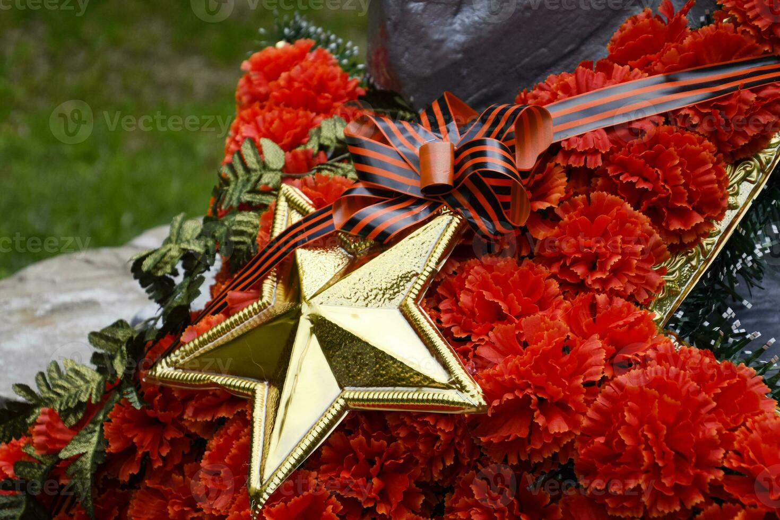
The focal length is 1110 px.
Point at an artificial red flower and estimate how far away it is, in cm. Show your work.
Pixel: (537, 393)
Edges: (494, 460), (573, 337)
Apparent span = sqrt((573 - 494)^2 + (460 - 337)^2) = 146 px
True span ≈ 7.3 cm
Depth = focal length * true span / apparent span = 1110 * 7.3 / 146 = 55.5 cm
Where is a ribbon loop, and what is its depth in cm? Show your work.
Pixel: (436, 167)
Edges: (434, 196), (439, 141)
Apparent span = sqrt((439 - 434)^2 + (196 - 141)^2) = 55 px
True span ≈ 3.1 cm
Depth = focal length * true span / apparent span = 1110 * 3.1 / 55 = 62.6 cm
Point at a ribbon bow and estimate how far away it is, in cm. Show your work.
Pixel: (442, 167)
Edges: (335, 204), (552, 141)
Apparent span = sqrt((552 - 335)^2 + (204 - 141)^2) = 226 px
True span ≈ 12.7 cm
Depth = focal length * true span / apparent span = 1110 * 12.7 / 226 = 62.4 cm
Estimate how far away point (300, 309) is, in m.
0.62
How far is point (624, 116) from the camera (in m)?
0.62
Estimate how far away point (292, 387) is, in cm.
59.9
